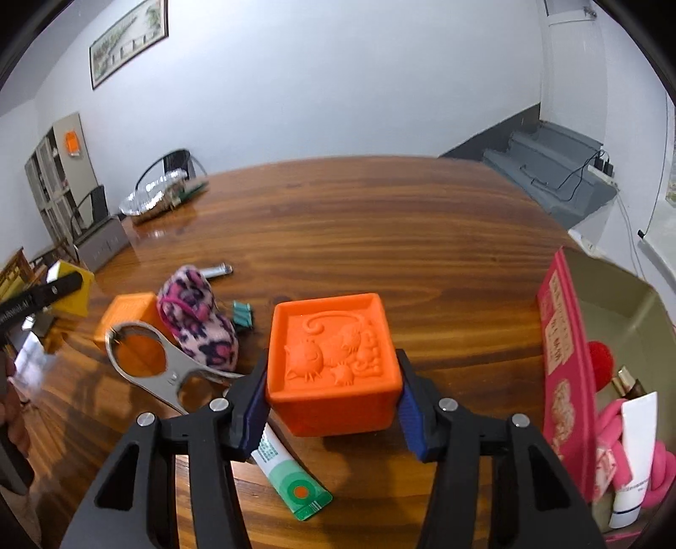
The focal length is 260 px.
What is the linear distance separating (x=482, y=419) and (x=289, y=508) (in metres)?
0.116

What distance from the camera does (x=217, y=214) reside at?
1.337 ft

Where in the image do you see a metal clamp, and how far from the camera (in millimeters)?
(165,376), 127 millimeters

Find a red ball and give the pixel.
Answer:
(600, 359)

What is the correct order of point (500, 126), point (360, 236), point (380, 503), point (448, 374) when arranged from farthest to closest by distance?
point (500, 126)
point (360, 236)
point (448, 374)
point (380, 503)

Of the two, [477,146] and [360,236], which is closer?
[360,236]

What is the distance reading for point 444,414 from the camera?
72 millimetres

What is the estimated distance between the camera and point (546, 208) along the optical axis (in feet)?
2.723

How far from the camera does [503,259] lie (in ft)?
0.830

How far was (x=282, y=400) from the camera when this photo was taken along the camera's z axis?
3.63 inches

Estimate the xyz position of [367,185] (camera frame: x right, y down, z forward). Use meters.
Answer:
(0.062, -0.181, 0.429)

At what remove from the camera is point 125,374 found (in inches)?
4.45

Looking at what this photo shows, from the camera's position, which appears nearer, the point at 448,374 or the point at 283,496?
the point at 283,496

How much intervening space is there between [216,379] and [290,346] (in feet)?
0.270

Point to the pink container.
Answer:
[566,372]

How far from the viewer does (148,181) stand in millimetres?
1795

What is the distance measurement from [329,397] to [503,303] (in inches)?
7.80

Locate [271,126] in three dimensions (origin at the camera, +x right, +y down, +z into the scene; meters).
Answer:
(-0.433, -1.144, 1.537)

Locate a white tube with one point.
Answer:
(636, 456)

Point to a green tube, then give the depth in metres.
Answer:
(292,482), 0.113 metres

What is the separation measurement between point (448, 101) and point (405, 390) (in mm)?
1862

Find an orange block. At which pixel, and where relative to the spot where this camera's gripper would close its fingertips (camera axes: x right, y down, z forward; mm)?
(334, 359), offset (0, -7, -26)

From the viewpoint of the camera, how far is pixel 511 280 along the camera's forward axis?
0.226 meters
